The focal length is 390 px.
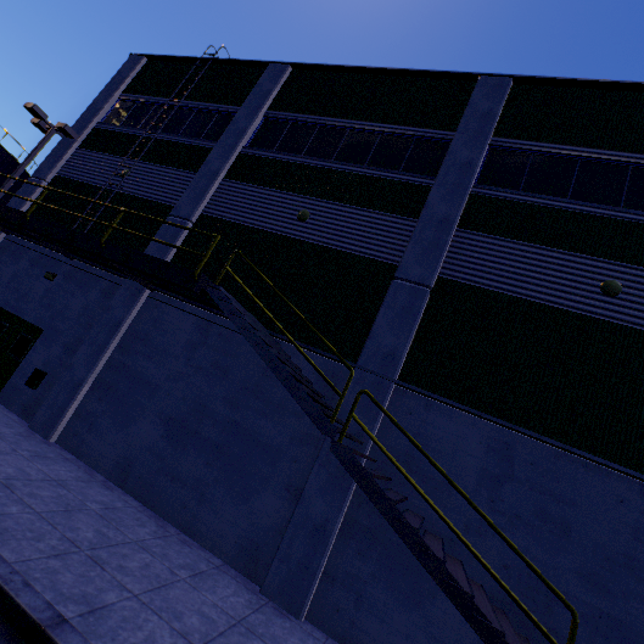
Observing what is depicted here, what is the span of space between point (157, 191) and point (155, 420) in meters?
8.20

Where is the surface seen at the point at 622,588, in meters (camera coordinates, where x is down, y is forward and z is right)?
(4.50, 6.86, 5.10)

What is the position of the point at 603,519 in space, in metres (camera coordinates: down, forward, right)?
(3.55, 7.25, 5.10)

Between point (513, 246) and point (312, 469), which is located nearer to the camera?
point (312, 469)

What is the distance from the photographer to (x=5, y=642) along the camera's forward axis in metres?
4.54

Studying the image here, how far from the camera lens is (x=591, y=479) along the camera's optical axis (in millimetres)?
7510

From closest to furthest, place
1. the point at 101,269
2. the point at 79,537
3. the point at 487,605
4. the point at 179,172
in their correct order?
the point at 487,605 → the point at 79,537 → the point at 101,269 → the point at 179,172

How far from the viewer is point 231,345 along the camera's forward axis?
10.6 meters

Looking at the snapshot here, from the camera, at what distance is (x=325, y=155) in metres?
12.6

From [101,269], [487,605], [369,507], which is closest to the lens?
[487,605]

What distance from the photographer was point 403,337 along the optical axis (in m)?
9.25

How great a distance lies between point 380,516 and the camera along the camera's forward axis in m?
8.20

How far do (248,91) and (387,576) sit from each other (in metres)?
16.0

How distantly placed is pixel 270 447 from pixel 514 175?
9.57 meters

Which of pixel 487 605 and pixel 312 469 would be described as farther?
pixel 312 469

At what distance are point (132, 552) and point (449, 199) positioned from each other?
10585 mm

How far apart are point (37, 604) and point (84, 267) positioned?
1094 cm

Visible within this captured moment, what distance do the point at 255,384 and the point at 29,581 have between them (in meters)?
5.48

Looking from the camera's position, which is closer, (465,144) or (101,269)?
(465,144)

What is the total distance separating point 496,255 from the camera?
963cm

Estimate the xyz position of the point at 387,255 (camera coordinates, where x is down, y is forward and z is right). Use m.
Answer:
(-1.84, 10.43, 1.77)

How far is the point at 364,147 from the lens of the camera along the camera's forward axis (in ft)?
40.2

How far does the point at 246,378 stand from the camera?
33.3 feet
